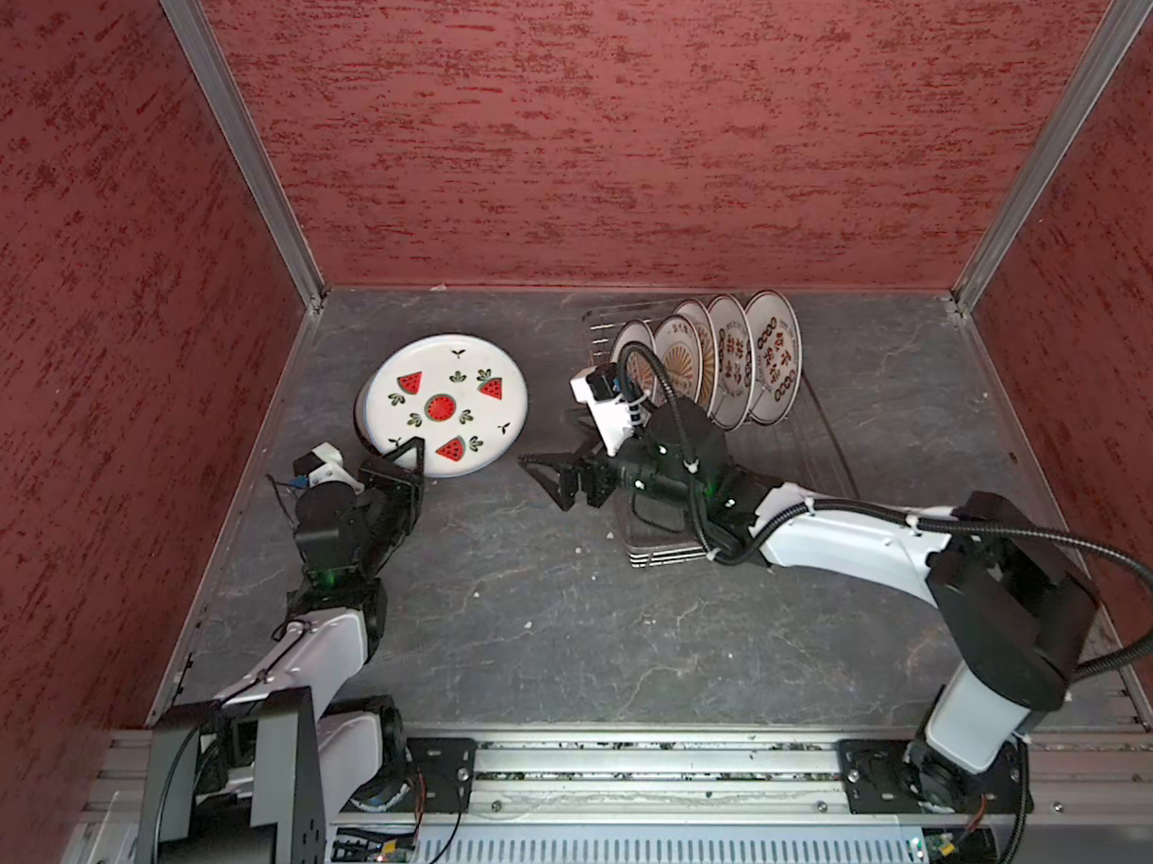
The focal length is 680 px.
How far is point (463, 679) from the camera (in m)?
0.82
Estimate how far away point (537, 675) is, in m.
0.82
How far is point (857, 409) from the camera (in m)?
1.09
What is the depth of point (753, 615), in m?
0.88
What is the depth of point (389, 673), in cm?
82.8
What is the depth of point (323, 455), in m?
0.81
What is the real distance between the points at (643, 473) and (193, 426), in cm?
63.1
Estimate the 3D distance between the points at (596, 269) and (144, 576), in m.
0.81
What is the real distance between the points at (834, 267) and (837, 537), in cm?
78.2
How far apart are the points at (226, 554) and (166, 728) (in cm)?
59.2
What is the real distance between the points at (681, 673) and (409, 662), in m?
0.33
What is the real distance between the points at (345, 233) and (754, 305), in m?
0.71
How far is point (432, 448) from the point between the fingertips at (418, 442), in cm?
2.1
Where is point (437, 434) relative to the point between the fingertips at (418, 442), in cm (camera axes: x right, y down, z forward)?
2.2, -1.0, 0.7
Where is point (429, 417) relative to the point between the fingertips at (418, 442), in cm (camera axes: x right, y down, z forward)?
1.0, -3.1, 1.8
